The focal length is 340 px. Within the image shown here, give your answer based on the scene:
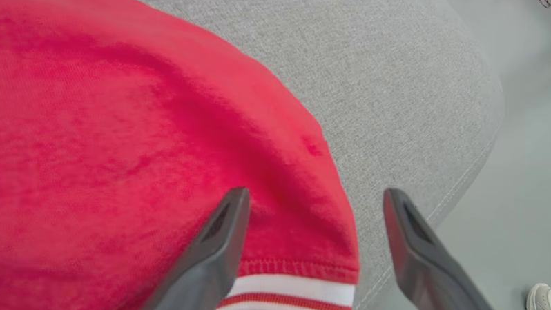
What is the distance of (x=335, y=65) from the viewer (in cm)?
23.2

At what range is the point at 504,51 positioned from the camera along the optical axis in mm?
1343

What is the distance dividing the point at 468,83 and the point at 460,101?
0.036 m

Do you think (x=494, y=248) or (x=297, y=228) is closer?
(x=297, y=228)

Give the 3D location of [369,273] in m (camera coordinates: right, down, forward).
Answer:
(0.058, 0.073, 0.198)

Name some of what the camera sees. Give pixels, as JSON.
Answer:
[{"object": "cloth", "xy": [56, 122]}]

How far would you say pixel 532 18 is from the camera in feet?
5.744

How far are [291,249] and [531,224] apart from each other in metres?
1.008

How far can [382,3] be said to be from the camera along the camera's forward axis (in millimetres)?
305

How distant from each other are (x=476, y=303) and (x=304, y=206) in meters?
0.066

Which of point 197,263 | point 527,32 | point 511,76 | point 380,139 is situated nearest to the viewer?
point 197,263

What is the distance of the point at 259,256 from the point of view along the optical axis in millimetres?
116

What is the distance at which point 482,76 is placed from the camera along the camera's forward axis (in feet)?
1.174

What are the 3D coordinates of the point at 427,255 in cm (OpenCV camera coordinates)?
(3.4, 2.2, 7.1)

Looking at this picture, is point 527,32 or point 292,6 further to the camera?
point 527,32

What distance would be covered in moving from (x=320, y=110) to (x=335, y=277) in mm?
116

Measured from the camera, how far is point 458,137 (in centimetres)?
29.6

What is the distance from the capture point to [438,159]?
269 mm
